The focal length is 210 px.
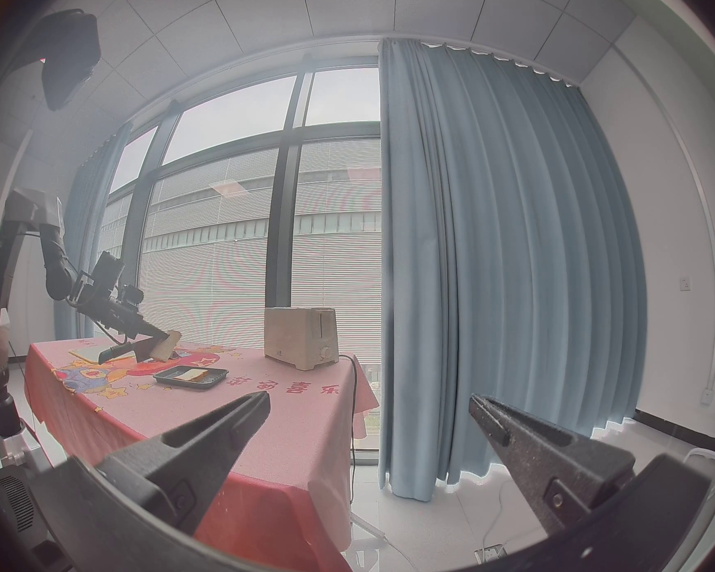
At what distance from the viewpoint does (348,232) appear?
44.41 inches

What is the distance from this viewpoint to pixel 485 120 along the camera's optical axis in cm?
91.1

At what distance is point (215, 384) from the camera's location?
15.16 inches

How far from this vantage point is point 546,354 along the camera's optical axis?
80.4 cm

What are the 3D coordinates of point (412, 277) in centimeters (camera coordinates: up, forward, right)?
(3.2, 82.0, 21.3)

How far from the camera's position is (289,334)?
0.57 metres

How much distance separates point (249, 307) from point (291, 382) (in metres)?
0.89

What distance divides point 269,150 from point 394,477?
1.98 meters

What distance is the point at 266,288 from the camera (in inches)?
41.91

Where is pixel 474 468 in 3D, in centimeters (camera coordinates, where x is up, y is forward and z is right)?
(-91.1, 76.7, 56.6)

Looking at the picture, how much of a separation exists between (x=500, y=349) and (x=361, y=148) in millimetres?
1313

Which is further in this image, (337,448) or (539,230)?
(539,230)

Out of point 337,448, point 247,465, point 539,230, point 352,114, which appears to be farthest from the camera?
point 352,114

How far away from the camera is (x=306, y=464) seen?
0.19m

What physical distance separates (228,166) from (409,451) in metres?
1.99

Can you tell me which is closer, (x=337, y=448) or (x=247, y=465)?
(x=247, y=465)

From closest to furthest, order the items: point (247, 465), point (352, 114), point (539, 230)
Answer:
point (247, 465) < point (539, 230) < point (352, 114)

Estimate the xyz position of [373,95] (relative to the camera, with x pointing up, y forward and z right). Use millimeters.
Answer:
(1328, 1203, 90)

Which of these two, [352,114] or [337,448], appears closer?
[337,448]

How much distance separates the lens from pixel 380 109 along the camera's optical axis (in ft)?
3.24

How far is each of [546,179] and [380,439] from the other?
158.2 centimetres

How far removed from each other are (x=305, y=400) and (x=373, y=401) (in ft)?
1.56

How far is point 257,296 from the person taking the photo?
1180mm
